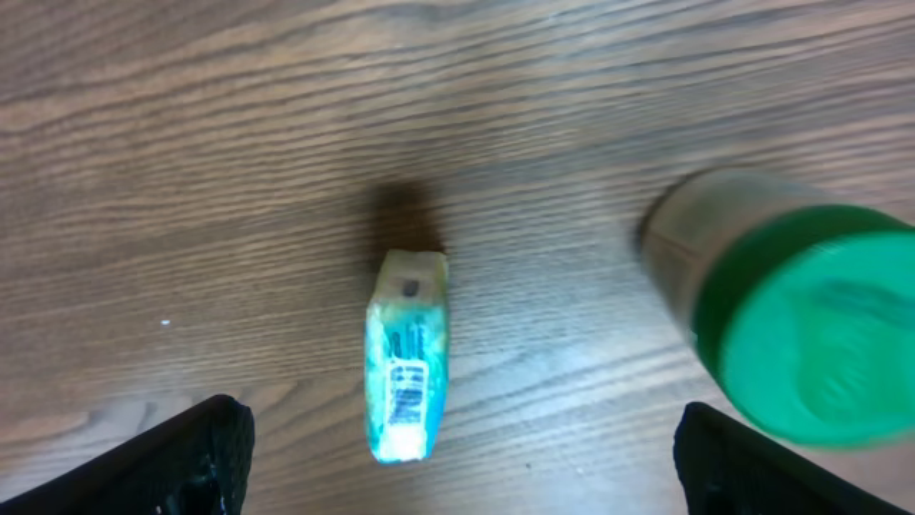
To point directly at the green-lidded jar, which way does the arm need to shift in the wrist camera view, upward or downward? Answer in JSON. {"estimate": "up"}
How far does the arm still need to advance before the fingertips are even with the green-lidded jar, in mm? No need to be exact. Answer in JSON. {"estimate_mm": 36}
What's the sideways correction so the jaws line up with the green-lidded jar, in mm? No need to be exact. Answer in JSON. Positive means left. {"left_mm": -83}
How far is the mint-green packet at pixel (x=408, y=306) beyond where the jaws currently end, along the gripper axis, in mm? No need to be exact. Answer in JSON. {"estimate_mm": 70}
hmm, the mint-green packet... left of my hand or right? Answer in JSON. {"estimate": "left"}
